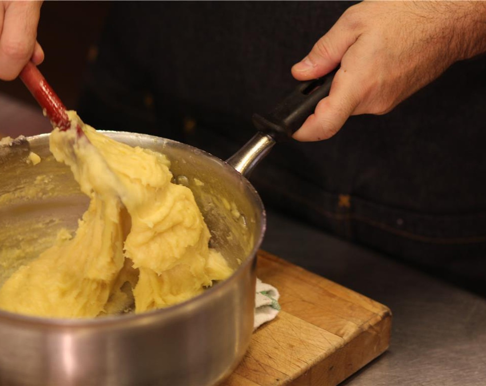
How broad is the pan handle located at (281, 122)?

Around 2.8 cm

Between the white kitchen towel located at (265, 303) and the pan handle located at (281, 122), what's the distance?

Around 16.6 cm

